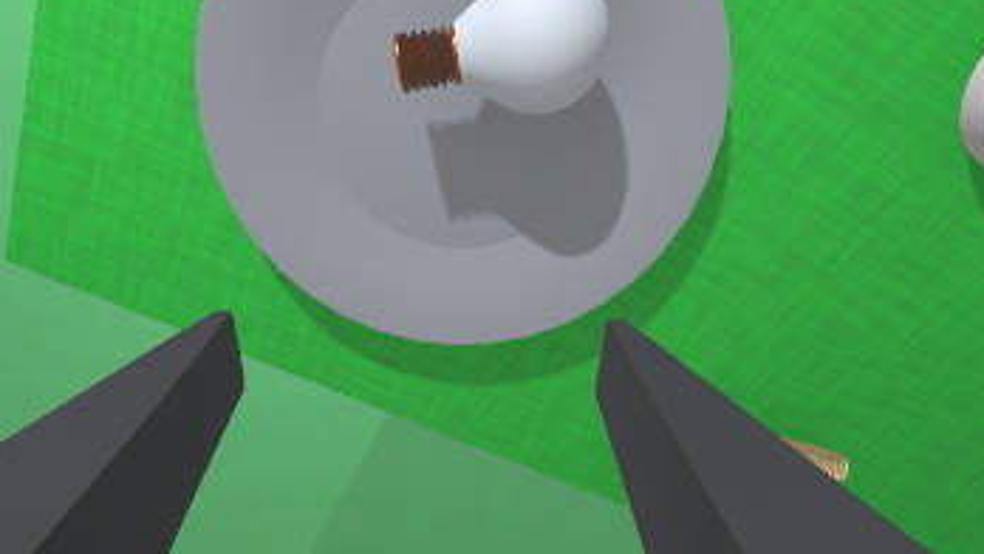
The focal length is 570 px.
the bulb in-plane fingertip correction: 3 centimeters right; 4 centimeters up
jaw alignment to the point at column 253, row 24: 9 centimeters left; 5 centimeters up
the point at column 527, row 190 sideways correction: 5 centimeters right
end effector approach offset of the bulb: 15 centimeters
